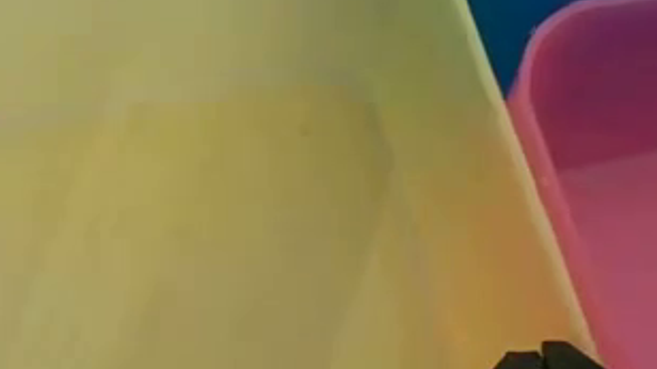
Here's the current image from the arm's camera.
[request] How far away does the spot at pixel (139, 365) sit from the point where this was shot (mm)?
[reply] Along the camera's viewing axis, the spot at pixel (139, 365) is 164 mm out.
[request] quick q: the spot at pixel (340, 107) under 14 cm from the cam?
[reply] no
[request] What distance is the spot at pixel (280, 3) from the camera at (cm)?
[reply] The camera is separated from the spot at pixel (280, 3) by 20.1 cm.
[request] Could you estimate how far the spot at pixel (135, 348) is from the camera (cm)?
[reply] The distance from the camera to the spot at pixel (135, 348) is 16.6 cm.
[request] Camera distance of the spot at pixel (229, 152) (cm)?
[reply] The estimated depth of the spot at pixel (229, 152) from the camera is 18.5 cm.
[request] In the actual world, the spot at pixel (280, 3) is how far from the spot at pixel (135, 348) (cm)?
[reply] The Euclidean distance from the spot at pixel (280, 3) to the spot at pixel (135, 348) measures 9.9 cm.
